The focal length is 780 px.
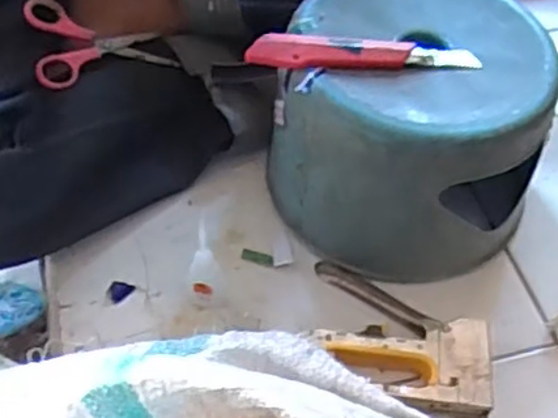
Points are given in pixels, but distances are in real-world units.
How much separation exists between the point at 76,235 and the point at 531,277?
40.8 centimetres

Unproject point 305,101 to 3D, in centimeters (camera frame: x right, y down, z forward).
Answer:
(2.1, -8.5, 61.3)

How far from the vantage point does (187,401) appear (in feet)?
1.397

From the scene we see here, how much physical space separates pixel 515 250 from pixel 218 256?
0.278 metres

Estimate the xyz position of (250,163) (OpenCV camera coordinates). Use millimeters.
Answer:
(-27, -43, 746)

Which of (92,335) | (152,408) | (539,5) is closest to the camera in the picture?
(152,408)

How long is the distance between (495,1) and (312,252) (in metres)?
0.269

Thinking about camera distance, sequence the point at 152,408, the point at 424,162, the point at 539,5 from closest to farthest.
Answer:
the point at 152,408 < the point at 424,162 < the point at 539,5

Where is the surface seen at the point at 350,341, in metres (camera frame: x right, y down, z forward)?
(0.057, 0.105, 0.615)

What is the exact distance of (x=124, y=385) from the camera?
44.4 centimetres

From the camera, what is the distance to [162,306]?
66.1cm

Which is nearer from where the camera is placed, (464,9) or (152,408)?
(152,408)

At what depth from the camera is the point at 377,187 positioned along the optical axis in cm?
59.9

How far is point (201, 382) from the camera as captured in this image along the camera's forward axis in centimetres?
42.8

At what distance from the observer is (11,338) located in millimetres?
758

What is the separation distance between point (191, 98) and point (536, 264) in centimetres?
35.5

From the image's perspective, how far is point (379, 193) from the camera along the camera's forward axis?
1.982 feet

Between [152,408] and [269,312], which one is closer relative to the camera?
[152,408]

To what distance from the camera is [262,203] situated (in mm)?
728

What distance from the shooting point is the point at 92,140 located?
0.663 m

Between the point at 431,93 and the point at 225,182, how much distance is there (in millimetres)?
228

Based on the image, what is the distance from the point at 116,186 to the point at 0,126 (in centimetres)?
11.9
